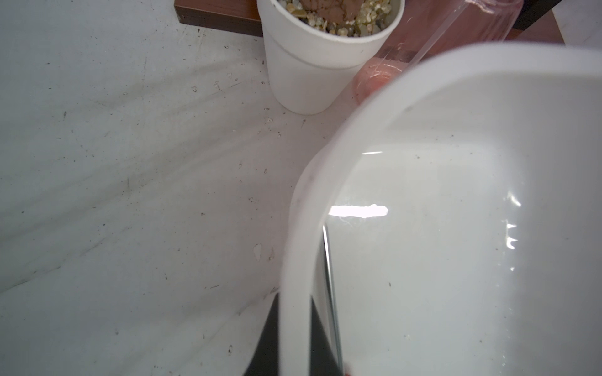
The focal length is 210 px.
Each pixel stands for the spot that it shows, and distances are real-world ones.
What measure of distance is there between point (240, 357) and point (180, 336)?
0.142ft

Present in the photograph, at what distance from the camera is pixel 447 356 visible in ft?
0.412

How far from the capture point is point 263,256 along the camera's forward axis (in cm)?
16.5

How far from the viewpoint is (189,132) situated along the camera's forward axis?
18.0cm

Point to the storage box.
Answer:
[456,61]

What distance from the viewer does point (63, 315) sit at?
5.33 inches

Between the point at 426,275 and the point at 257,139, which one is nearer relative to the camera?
the point at 426,275

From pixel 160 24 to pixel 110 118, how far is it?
0.332ft

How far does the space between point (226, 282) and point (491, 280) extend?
16.8cm

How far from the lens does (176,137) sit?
0.178 m

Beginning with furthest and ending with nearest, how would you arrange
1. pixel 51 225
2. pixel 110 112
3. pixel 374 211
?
pixel 110 112
pixel 51 225
pixel 374 211

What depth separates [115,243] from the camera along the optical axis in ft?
0.494

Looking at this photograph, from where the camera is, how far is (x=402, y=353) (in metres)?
0.122

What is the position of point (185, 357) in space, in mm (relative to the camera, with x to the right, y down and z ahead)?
(-75, 108, 140)

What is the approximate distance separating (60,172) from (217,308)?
0.495 ft

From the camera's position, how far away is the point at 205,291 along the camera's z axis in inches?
5.99

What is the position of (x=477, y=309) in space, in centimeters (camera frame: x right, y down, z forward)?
(10.6, 6.8, 12.4)

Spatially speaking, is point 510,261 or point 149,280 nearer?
point 510,261
